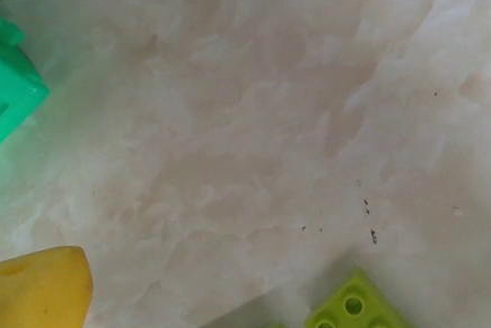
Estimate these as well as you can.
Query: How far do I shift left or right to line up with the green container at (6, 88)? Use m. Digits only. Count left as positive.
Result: 0.142
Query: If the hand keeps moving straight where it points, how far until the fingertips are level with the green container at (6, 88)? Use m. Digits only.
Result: 0.123
